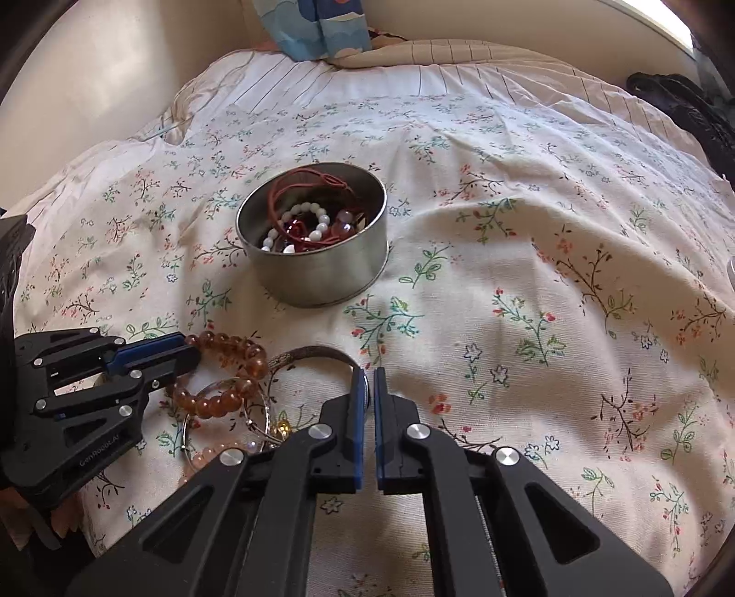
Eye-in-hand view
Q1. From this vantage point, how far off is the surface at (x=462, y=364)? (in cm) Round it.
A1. 13 centimetres.

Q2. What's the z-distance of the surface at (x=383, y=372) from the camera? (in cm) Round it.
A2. Maybe 12 centimetres.

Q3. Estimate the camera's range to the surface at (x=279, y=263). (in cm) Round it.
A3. Roughly 15 centimetres from the viewpoint.

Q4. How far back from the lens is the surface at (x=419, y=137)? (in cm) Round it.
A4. Close to 25 centimetres.

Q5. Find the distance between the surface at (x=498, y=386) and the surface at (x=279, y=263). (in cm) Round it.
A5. Around 13 centimetres.

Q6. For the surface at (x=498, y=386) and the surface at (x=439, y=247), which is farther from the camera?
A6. I think the surface at (x=439, y=247).

